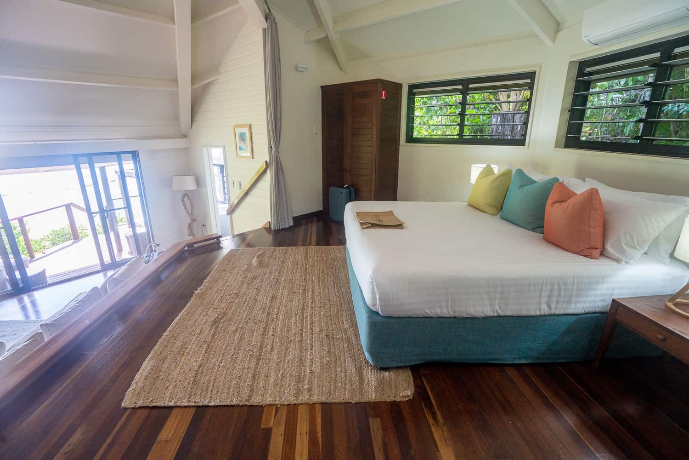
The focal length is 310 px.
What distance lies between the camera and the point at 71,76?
3.61 m

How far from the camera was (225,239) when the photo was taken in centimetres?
383

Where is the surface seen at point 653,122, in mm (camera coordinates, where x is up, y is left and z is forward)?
(816, -2354, 2336)

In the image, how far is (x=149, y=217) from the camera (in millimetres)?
5930

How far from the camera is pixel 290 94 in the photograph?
416cm

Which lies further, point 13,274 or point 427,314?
point 13,274

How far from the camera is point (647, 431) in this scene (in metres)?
1.37

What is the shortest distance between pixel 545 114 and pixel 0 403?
15.5ft

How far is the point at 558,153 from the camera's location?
10.5ft

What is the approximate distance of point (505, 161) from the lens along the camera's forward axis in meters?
3.74

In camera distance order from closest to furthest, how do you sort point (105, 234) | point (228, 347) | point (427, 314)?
point (427, 314)
point (228, 347)
point (105, 234)

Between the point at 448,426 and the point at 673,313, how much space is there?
1.17m

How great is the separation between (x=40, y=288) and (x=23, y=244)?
76 cm

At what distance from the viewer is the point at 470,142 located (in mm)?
3988

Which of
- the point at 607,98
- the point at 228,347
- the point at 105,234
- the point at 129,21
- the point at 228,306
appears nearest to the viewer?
the point at 228,347

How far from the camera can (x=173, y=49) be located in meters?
3.94

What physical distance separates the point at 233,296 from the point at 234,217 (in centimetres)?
292

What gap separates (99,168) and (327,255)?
4.80 metres

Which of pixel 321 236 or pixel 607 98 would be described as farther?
pixel 321 236

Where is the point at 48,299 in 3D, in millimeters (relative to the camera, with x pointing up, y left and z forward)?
(-1120, 4765, 4941)

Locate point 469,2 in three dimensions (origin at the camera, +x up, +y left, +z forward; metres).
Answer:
(2.38, -1.31, 3.22)

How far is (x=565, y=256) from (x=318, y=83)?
390 centimetres

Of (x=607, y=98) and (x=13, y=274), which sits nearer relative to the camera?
(x=607, y=98)
